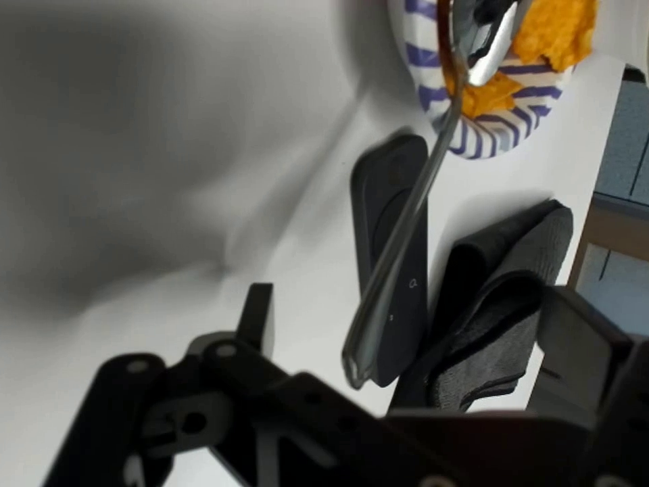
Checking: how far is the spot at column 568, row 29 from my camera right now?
22.2cm.

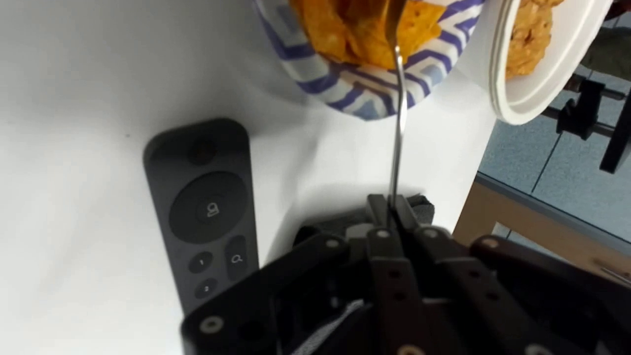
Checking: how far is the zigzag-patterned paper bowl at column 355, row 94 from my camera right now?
13.9cm.

